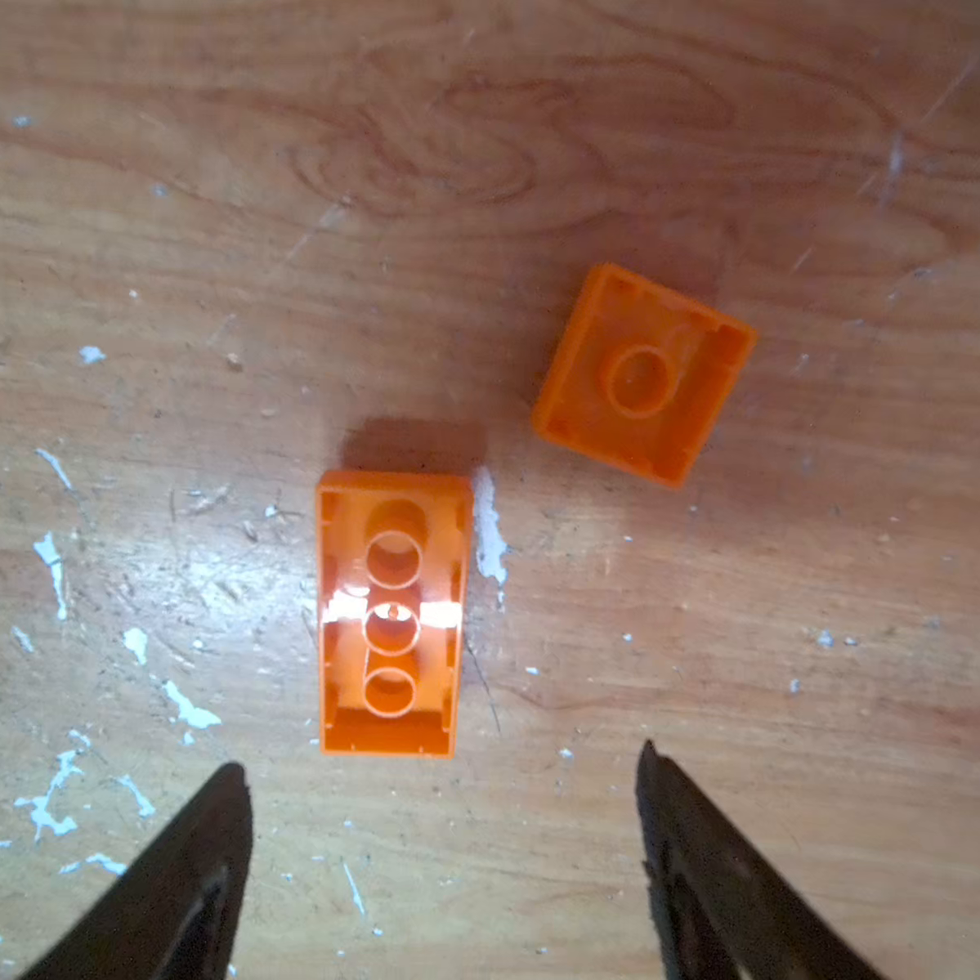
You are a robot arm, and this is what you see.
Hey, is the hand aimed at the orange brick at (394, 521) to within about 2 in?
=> Yes.
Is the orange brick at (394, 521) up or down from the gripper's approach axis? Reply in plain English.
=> For pointing at the orange brick at (394, 521), the required vertical shift in the tool frame is up.
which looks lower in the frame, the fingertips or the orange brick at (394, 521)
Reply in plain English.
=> In the frame, the fingertips appear lower than the orange brick at (394, 521).
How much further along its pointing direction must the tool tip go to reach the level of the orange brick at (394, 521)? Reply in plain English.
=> Moving straight along its axis, the tool tip reaches the level of the orange brick at (394, 521) after 1.5 in.
